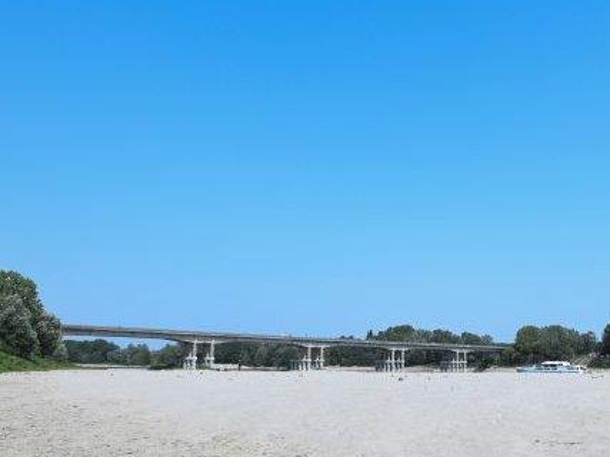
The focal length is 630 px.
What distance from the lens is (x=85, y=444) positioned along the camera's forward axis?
15.0 m

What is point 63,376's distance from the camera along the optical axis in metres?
51.4

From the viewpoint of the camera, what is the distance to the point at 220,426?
17.3m

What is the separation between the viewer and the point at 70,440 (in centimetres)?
1570

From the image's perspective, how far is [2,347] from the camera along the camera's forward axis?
224 feet

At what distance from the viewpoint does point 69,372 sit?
211 ft

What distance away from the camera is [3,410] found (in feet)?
74.4

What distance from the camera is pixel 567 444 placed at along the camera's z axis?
11681 mm
